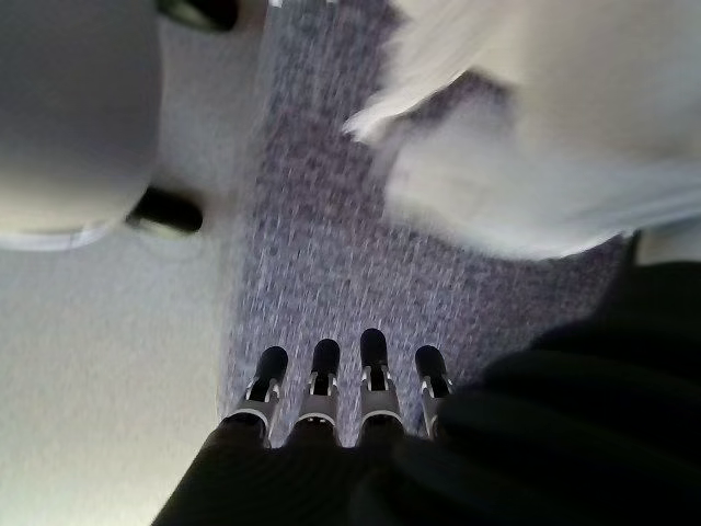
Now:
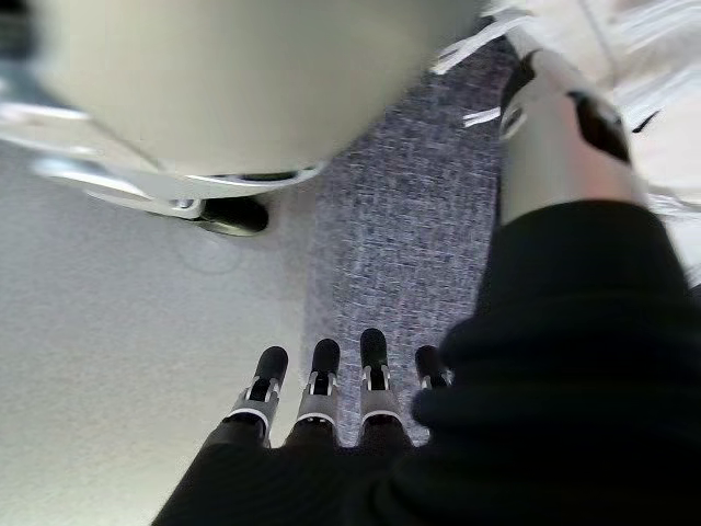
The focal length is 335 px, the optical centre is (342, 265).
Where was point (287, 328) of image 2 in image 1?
[214, 331]
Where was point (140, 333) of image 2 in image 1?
[49, 334]
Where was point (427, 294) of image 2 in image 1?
[328, 314]
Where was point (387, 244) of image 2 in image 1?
[289, 266]
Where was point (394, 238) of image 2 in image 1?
[296, 260]
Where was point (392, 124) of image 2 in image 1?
[296, 151]
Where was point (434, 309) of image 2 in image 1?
[334, 328]
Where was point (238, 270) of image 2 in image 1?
[164, 271]
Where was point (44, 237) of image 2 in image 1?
out of view
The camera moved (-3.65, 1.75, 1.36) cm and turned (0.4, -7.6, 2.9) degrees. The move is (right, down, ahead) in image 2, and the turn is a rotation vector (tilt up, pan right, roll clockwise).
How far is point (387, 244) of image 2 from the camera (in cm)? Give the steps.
Same point in image 1: (289, 266)
Lens distortion: small
With the camera's turn undone = (289, 266) rotated by (-0.4, 7.6, -2.9) degrees = (334, 270)
Shift in x = 334 - 387 = -53 px
Pixels from centre = 334 - 342 = -8 px
Depth = (focal length * move right - pixels from centre * move ahead) / shift = (335 * (-3.65) - (-8) * 1.36) / (-53) = (-1222.75 - (-10.88)) / (-53) = -1211.87 / (-53) = 22.9 cm
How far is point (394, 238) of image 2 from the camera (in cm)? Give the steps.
Same point in image 1: (296, 260)
Lens distortion: small
With the camera's turn undone = (296, 260) rotated by (-0.4, 7.6, -2.9) degrees = (341, 264)
Shift in x = 341 - 394 = -53 px
Pixels from centre = 341 - 342 = -1 px
Depth = (focal length * move right - pixels from centre * move ahead) / shift = (335 * (-3.65) - (-1) * 1.36) / (-53) = (-1222.75 - (-1.36)) / (-53) = -1221.39 / (-53) = 23.0 cm
